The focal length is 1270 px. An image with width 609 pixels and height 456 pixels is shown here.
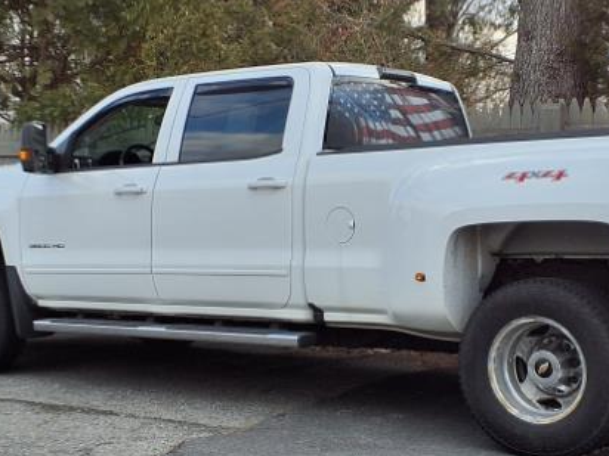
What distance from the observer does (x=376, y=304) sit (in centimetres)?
669

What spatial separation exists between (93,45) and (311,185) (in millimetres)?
7590

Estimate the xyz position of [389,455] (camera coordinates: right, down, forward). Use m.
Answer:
(0.42, 1.11, 6.18)

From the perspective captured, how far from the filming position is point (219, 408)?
754 cm

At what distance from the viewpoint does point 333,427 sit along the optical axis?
22.7ft

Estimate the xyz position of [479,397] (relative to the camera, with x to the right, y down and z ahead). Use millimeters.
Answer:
(848, 823, 6107)

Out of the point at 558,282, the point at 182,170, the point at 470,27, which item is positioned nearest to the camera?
the point at 558,282

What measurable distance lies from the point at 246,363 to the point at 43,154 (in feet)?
7.08

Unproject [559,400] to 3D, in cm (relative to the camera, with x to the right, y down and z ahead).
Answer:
(122, 83, 601)

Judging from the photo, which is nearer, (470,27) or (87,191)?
(87,191)

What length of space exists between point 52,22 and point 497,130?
690 centimetres

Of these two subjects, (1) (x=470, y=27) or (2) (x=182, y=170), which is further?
(1) (x=470, y=27)

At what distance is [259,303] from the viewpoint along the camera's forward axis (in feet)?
23.9

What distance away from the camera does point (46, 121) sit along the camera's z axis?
12839 millimetres

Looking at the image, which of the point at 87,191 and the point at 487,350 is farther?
the point at 87,191

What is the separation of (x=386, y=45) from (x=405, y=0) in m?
1.42

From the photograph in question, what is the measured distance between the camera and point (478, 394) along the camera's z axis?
6.11 m

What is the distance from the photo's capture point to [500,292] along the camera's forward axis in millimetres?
6124

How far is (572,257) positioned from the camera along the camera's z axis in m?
6.14

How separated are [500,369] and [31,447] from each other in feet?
7.78

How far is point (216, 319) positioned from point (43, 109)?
601cm

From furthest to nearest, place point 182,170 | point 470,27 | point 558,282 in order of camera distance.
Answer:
point 470,27 > point 182,170 > point 558,282

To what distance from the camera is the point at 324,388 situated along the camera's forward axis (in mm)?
8187
